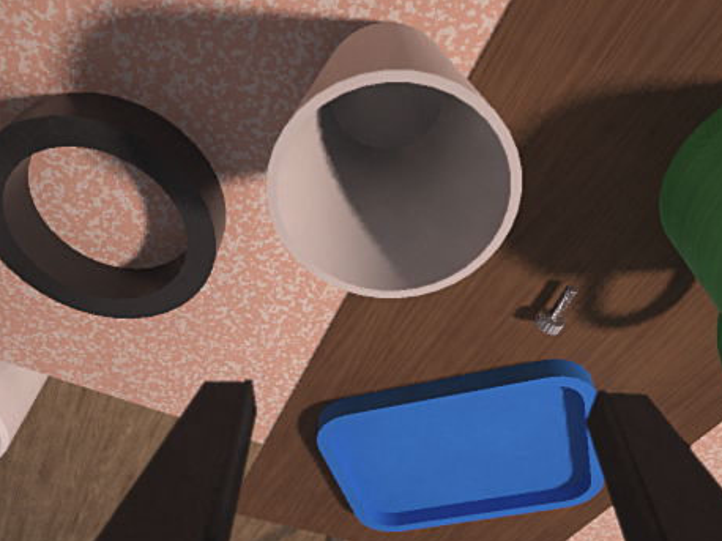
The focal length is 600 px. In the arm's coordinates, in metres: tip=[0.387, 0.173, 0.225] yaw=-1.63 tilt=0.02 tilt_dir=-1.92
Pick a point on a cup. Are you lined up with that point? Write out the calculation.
Cup: at (393, 169)
Where the gripper would land: (395, 83)
Error right in the picture: about 0.000 m
Error up in the picture: about -0.030 m
Picture right, in the arm's axes = (cos(yaw), sin(yaw)) = (cos(-1.63), sin(-1.63)) = (-0.059, -0.998)
Picture up, in the arm's axes = (-sin(yaw), cos(yaw)) = (0.998, -0.059)
Move = error right * picture right + error up * picture up = 0.000 * (-0.059, -0.998) + (-0.030) * (0.998, -0.059) = (-0.030, 0.002) m
Target = tip + move = (0.387, 0.173) + (-0.030, 0.002) = (0.357, 0.175) m
Length of the move = sqrt((-0.030)^2 + 0.002^2) = 0.030 m
Lined up (within 0.02 m)? 0.030 >= 0.02, so no
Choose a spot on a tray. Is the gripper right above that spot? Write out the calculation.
Tray: at (465, 447)
Where the gripper would land: (395, 83)
Error right in the picture: about 0.057 m
Error up in the picture: about -0.230 m
Picture right, in the arm's axes = (cos(yaw), sin(yaw)) = (cos(-1.63), sin(-1.63)) = (-0.059, -0.998)
Picture up, in the arm's axes = (-sin(yaw), cos(yaw)) = (0.998, -0.059)
Move = error right * picture right + error up * picture up = 0.057 * (-0.059, -0.998) + (-0.230) * (0.998, -0.059) = (-0.233, -0.043) m
Target = tip + move = (0.387, 0.173) + (-0.233, -0.043) = (0.154, 0.130) m
Length of the move = sqrt((-0.233)^2 + (-0.043)^2) = 0.237 m
Lined up (within 0.02 m)? 0.237 >= 0.02, so no
